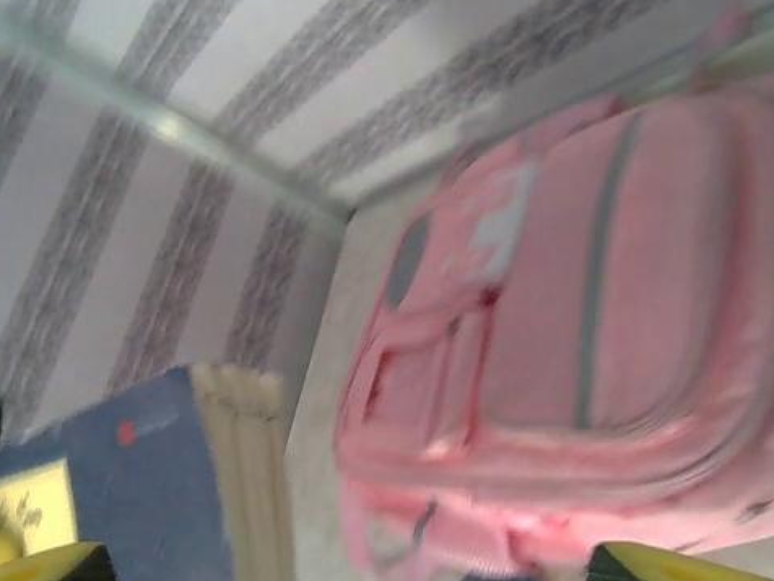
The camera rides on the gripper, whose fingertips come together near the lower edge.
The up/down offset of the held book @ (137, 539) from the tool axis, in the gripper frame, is 0.06m down.
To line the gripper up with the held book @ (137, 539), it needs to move 0.06m to the left.
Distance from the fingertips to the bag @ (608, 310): 0.31m.
